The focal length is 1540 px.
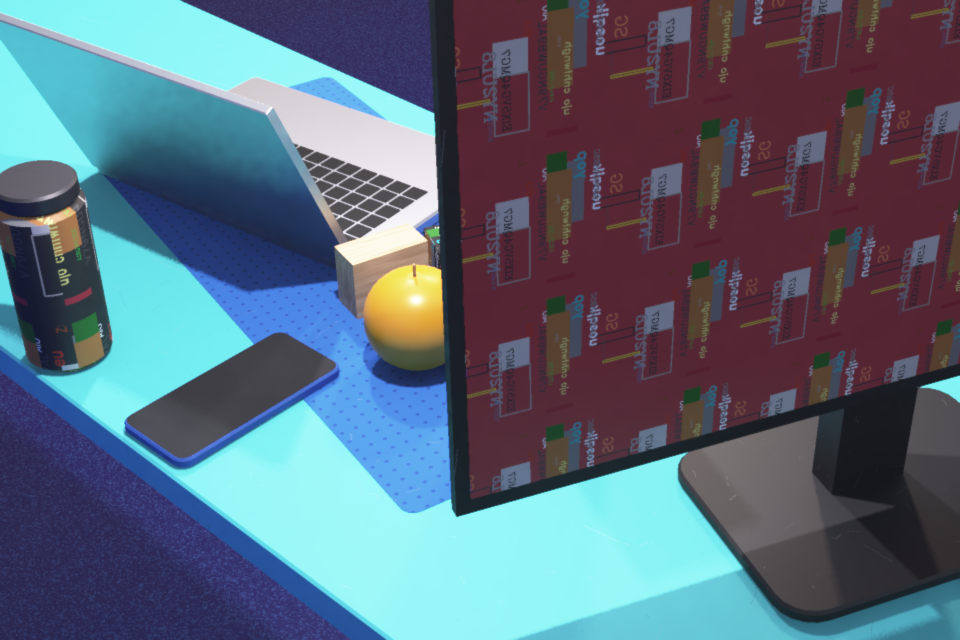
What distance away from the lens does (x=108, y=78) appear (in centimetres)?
121.6

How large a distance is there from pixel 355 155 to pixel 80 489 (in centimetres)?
111.5

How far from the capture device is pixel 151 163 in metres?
1.319

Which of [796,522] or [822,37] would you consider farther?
[796,522]

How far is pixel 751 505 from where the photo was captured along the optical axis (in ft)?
3.313

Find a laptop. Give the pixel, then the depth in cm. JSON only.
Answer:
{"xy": [234, 145], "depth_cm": 118.1}

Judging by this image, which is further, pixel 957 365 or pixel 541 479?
pixel 957 365

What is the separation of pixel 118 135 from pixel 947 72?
28.73 inches

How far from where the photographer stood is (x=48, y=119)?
150.8 cm

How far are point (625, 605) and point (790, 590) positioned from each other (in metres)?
0.101

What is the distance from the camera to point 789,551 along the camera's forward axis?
38.33 inches

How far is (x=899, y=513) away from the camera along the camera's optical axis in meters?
1.000

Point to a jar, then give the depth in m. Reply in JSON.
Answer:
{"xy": [53, 266], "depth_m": 1.106}

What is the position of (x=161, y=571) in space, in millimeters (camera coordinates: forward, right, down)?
(2176, -449, 355)

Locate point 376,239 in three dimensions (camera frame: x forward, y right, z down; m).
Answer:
(1.213, -0.081, -0.063)

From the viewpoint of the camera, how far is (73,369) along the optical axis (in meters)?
1.159

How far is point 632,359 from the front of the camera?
87.1cm

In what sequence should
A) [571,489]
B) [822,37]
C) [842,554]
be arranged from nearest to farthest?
[822,37], [842,554], [571,489]

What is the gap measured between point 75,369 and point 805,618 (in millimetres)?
569
